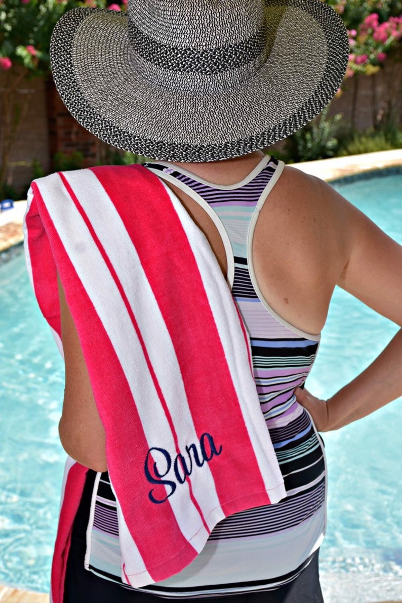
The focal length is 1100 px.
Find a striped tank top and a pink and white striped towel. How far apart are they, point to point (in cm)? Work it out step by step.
Striped tank top: pixel (287, 421), depth ≈ 165.6 cm
Pink and white striped towel: pixel (151, 361), depth ≈ 147.0 cm
Gap across the image ≈ 22.1 cm
Depth gap = 165.6 - 147.0 = 18.6 cm
Distance = sqrt(gap across the image^2 + depth gap^2) = sqrt(22.1^2 + 18.6^2) = 28.9 cm
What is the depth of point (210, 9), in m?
1.494
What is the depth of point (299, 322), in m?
1.574
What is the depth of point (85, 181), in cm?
145.6
